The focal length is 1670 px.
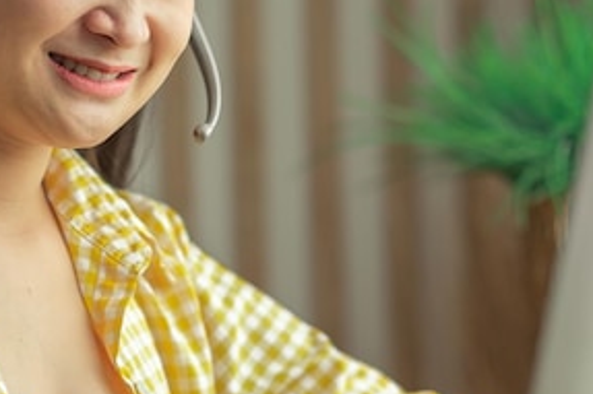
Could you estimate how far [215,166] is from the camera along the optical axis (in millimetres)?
3570

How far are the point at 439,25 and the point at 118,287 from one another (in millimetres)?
2161

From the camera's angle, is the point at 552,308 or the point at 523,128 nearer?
the point at 552,308

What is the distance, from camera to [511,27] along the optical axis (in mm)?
3424

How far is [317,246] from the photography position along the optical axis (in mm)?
3460

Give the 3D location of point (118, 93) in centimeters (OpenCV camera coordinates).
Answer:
(-14, -8, 128)

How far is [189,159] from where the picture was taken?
3572 millimetres

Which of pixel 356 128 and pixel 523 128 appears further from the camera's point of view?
pixel 356 128

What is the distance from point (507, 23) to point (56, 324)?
7.32 ft

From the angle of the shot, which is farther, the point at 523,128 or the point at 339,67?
the point at 339,67

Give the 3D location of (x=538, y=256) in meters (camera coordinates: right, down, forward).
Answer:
(0.38, 0.09, 2.66)

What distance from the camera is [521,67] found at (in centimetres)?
251

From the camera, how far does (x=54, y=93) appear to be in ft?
4.11

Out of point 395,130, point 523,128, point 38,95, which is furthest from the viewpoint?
point 395,130

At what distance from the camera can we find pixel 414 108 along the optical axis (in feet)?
11.2

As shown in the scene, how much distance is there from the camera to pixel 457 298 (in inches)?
133

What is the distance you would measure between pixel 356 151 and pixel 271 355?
6.52 feet

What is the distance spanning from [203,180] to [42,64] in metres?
2.33

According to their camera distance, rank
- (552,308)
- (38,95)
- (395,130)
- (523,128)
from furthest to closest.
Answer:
(395,130) > (523,128) > (38,95) > (552,308)

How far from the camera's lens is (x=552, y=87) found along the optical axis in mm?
2392

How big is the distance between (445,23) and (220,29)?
0.47 m

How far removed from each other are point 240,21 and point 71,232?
214cm

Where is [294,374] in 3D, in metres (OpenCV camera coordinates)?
(0.00, 0.16, 1.48)
